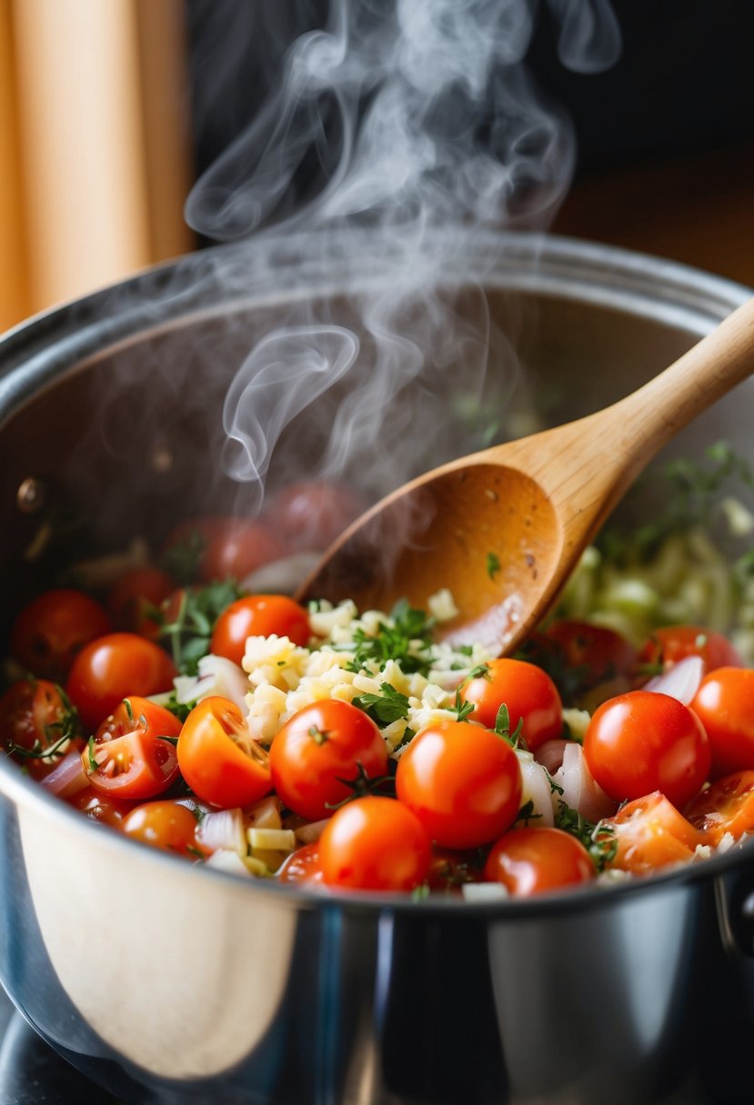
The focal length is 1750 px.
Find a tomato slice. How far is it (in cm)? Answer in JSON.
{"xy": [652, 835], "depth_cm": 39.6}
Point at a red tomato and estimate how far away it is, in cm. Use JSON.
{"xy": [460, 783], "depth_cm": 38.2}
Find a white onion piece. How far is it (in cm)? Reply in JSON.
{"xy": [282, 573], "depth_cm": 53.3}
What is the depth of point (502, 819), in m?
0.390
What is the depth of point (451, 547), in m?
0.509
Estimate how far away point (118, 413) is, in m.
0.507
